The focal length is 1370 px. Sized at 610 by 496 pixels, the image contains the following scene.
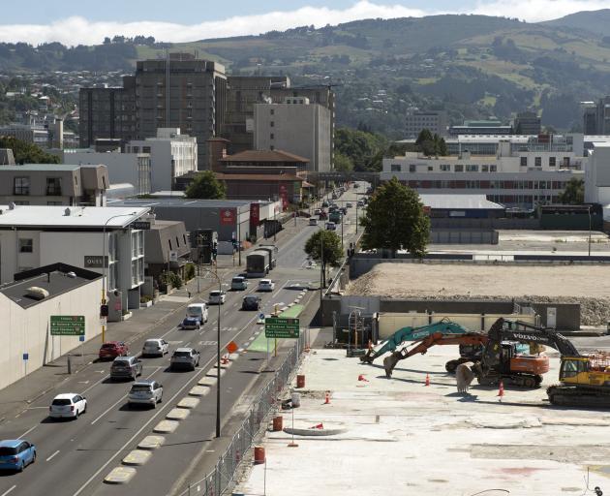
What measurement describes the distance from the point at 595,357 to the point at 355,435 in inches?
605

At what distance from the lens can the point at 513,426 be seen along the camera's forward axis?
59875 mm

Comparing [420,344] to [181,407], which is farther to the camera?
[420,344]

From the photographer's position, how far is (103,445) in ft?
184

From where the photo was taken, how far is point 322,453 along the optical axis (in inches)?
2128

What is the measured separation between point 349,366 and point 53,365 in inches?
661

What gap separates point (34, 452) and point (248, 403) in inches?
614

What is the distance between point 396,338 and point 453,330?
3.81m

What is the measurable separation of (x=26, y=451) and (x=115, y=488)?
5.06m

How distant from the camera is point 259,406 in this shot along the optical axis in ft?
198

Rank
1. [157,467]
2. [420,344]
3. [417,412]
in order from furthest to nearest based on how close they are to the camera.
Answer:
[420,344]
[417,412]
[157,467]

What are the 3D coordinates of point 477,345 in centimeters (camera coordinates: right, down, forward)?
(943, 531, 7469)

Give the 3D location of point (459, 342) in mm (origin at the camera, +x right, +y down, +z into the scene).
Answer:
(8435, 5156, 74750)

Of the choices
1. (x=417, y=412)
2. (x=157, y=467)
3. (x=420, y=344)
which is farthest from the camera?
(x=420, y=344)

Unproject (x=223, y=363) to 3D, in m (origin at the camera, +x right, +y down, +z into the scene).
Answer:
(-4.70, 6.64, 78.56)

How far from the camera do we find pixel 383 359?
7706 cm

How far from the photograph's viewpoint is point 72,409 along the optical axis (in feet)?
201

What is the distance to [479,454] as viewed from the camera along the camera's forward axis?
54.2 metres

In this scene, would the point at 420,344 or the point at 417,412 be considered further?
the point at 420,344

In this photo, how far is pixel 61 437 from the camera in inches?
2275

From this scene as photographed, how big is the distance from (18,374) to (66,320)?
6949 millimetres

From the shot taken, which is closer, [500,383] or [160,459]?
[160,459]

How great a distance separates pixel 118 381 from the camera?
72.0 m
